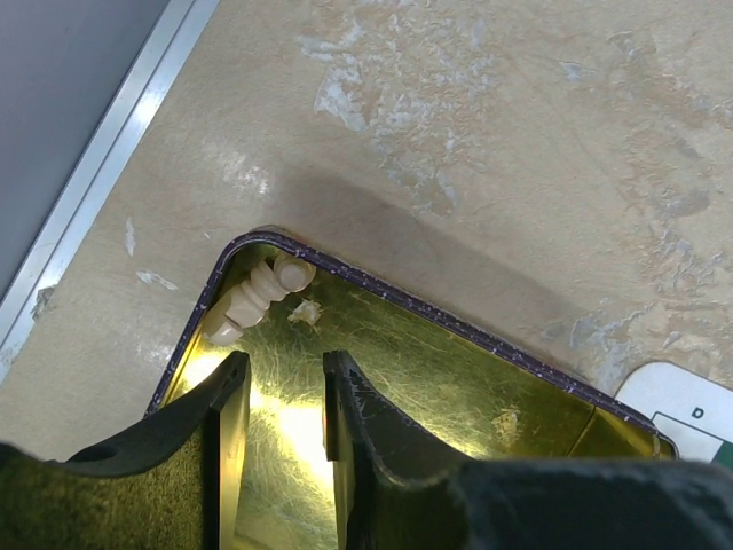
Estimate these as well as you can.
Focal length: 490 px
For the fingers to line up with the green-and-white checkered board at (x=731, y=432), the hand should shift 8 in to the right.
